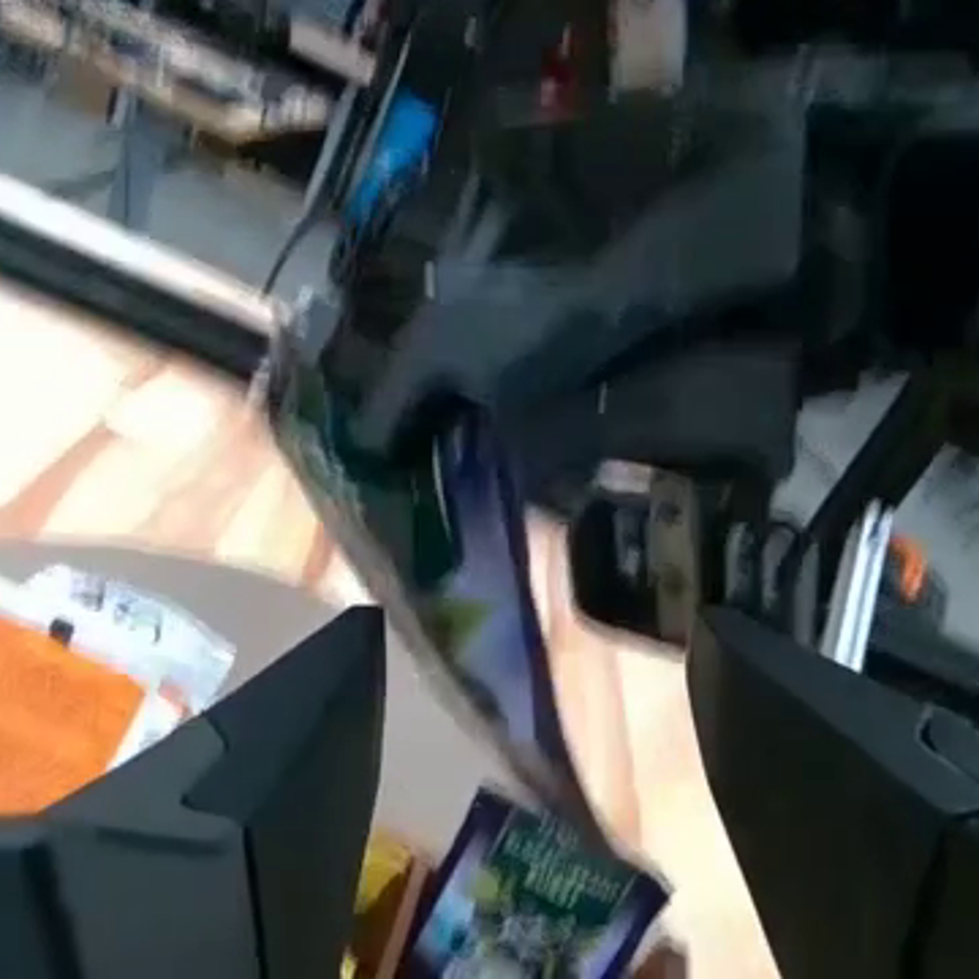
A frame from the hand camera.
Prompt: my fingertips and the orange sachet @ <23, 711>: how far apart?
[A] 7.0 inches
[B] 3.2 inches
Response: [A] 7.0 inches

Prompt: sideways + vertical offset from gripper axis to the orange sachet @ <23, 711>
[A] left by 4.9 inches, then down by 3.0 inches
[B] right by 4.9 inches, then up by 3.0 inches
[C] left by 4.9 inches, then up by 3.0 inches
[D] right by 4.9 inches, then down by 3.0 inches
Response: [A] left by 4.9 inches, then down by 3.0 inches

